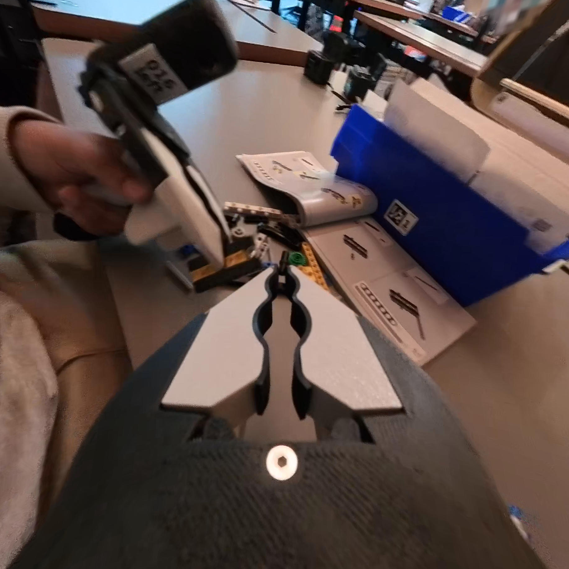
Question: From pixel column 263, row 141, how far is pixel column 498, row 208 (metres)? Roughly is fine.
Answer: 0.34 metres

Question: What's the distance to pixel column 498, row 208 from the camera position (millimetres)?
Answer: 233 millimetres

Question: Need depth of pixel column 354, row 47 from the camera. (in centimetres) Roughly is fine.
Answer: 205 centimetres

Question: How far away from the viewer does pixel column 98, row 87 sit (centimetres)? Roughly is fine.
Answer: 16 centimetres

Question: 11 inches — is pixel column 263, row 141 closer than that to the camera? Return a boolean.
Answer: false

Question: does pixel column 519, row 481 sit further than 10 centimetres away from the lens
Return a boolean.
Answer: true

